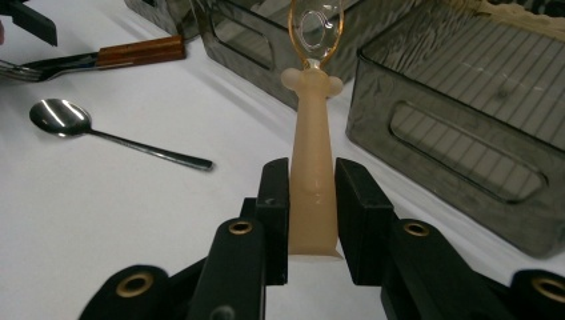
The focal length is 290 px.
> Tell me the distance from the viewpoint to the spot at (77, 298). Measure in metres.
Approximately 0.179m.
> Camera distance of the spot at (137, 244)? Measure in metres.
0.196m, roughly.
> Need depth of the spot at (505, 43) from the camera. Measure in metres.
That's 0.291m.
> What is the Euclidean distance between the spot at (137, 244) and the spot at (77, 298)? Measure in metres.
My estimate is 0.044m.
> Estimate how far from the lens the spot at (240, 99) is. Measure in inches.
That's 10.7in.
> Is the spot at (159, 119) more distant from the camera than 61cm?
No.
